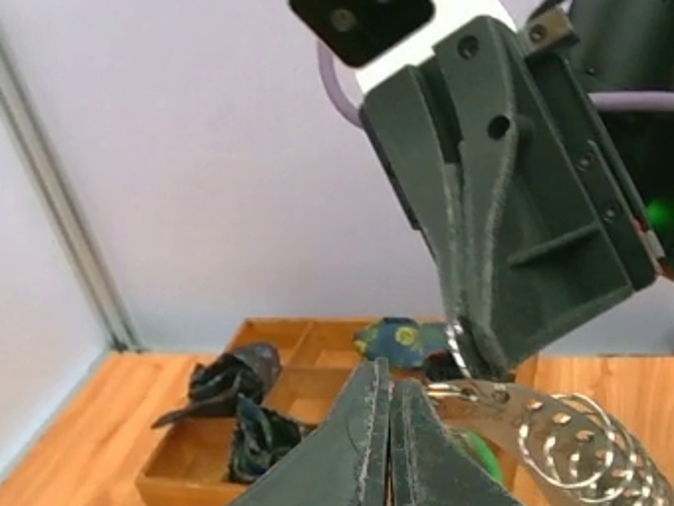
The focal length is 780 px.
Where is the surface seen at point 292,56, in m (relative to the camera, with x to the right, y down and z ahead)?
(-0.044, -0.199, 0.806)

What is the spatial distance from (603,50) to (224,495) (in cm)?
53.5

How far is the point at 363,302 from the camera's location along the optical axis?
0.939m

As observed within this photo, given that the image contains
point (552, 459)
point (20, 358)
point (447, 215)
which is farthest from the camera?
point (20, 358)

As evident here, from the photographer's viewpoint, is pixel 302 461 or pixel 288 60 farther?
pixel 288 60

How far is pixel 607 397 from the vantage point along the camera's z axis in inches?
29.63

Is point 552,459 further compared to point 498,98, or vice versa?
point 498,98

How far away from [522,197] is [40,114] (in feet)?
2.718

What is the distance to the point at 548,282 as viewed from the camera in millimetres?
220

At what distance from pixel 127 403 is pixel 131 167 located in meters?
0.280

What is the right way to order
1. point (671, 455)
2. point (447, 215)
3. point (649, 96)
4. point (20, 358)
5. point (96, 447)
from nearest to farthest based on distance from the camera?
point (447, 215)
point (649, 96)
point (671, 455)
point (96, 447)
point (20, 358)

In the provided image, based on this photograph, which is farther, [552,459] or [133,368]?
[133,368]

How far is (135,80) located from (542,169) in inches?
28.16

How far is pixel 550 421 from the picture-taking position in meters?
0.174

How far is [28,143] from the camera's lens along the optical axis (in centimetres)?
94.8

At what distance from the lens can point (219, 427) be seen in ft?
2.599

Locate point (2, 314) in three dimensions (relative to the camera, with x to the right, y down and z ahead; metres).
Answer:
(-0.383, 0.072, 0.915)

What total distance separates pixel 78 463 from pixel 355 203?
417 millimetres

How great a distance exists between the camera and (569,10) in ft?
1.070

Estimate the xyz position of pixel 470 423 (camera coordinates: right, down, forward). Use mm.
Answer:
(31, 40, 178)

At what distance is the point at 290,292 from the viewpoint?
0.965 m

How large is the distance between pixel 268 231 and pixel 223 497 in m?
0.336

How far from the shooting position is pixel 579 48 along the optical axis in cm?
31.6
